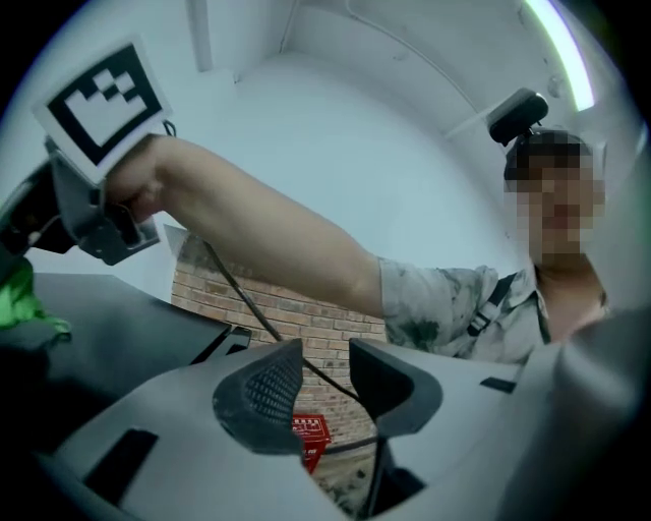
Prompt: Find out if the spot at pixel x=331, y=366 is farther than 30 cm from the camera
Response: Yes.

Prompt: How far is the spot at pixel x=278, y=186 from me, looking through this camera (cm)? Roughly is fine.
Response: 60

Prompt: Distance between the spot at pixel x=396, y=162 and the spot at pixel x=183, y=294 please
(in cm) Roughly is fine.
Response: 141

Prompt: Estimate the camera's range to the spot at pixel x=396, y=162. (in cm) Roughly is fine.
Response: 85

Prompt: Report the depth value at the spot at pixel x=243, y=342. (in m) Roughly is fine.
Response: 0.20

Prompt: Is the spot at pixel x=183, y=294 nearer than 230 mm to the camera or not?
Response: No.

